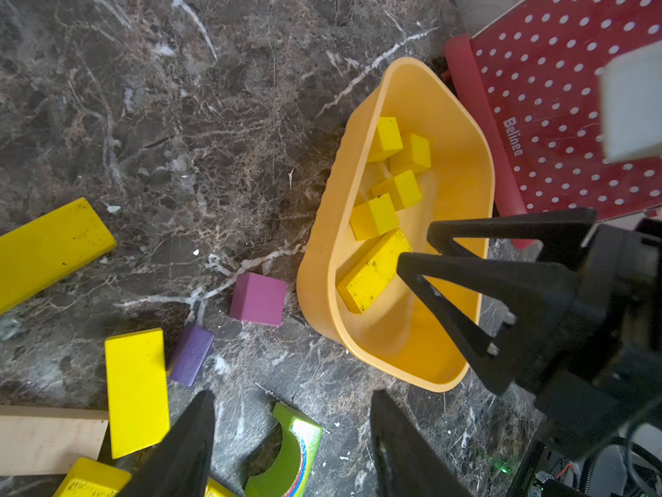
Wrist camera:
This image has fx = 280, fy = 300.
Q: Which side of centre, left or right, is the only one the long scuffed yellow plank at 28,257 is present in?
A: left
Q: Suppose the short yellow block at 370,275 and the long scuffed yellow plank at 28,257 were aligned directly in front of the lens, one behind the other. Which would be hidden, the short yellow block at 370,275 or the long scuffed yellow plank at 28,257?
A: the short yellow block
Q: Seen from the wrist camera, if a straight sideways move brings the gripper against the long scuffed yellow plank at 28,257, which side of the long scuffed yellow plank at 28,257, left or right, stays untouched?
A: left
